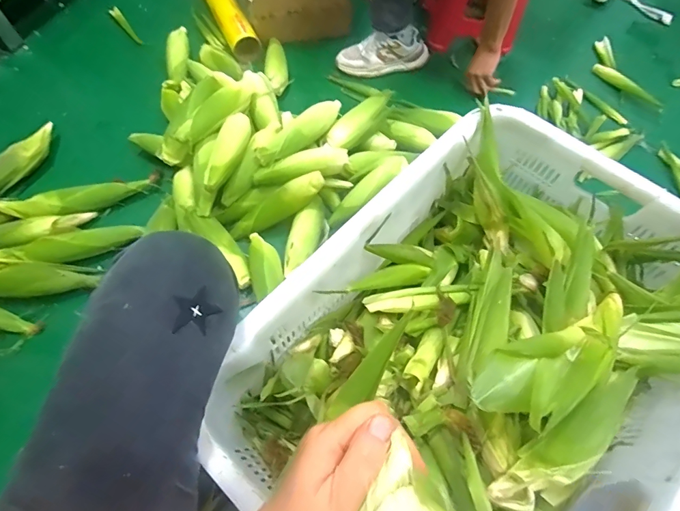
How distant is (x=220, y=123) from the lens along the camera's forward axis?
91.2cm

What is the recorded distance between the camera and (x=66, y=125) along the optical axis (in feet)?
3.632

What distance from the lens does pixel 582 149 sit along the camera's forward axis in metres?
0.632

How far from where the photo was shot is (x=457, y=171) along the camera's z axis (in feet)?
2.291

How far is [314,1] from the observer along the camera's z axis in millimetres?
1195

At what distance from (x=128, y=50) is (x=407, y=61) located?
88.4cm

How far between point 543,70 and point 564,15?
1.012 feet

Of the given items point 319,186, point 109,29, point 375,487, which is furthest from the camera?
point 109,29

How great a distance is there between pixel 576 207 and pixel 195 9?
4.284ft

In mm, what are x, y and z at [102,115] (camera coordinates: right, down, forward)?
(-690, -407, 1143)

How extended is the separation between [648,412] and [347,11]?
1.287m

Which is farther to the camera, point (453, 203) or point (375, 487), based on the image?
point (453, 203)

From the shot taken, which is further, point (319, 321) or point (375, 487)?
point (319, 321)

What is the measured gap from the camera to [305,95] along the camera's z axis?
1.171 metres

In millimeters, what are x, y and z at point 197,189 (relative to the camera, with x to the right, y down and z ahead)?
(-315, -146, 873)

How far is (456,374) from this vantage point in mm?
539

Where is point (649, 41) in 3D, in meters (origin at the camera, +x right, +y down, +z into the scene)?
(1.034, -0.715, 1.316)

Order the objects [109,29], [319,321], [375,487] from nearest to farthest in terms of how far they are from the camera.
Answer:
[375,487], [319,321], [109,29]

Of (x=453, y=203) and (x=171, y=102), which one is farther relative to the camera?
(x=171, y=102)

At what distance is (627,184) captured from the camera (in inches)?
23.95

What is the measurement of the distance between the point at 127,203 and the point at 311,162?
0.486 metres

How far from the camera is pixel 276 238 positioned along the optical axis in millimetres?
916

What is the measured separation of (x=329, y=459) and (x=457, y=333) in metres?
0.379
